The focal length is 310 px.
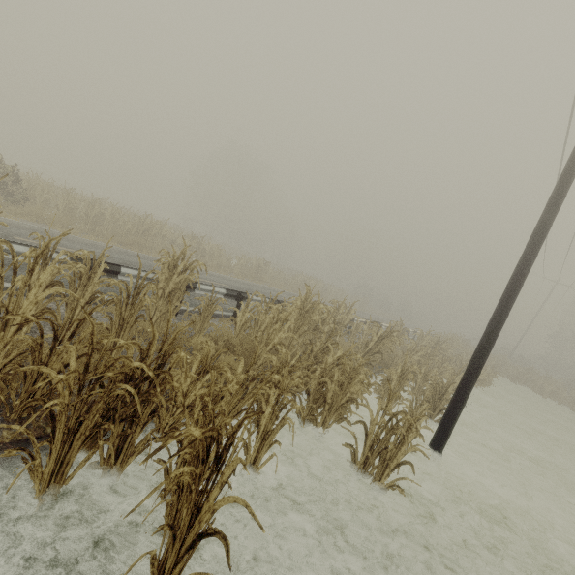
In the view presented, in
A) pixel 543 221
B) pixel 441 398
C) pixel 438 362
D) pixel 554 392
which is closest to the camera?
pixel 543 221

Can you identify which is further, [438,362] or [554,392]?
[554,392]

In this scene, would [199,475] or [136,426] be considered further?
[136,426]

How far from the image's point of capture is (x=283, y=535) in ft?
12.0

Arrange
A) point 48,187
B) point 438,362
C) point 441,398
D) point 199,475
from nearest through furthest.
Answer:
1. point 199,475
2. point 441,398
3. point 438,362
4. point 48,187

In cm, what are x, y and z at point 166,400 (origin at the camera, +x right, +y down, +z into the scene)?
(-131, 121, 338)

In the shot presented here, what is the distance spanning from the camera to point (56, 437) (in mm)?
2608

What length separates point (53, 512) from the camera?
2.91m

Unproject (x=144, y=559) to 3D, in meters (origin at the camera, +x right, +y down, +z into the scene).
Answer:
(-1.29, 2.45, 2.85)

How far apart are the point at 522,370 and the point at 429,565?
3045 cm

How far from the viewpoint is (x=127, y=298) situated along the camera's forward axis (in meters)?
4.40

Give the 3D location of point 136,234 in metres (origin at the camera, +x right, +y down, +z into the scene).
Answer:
(-8.03, -2.81, 16.53)

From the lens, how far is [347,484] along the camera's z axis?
16.5 ft

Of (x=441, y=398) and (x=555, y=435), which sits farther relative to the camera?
(x=555, y=435)

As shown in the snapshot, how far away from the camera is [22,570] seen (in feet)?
8.02

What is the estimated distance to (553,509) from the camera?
7326 mm

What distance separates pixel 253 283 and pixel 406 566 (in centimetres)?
1696

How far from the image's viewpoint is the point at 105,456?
320 centimetres

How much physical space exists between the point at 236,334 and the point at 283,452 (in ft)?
8.60

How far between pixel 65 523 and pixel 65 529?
6cm

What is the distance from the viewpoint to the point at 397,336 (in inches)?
478
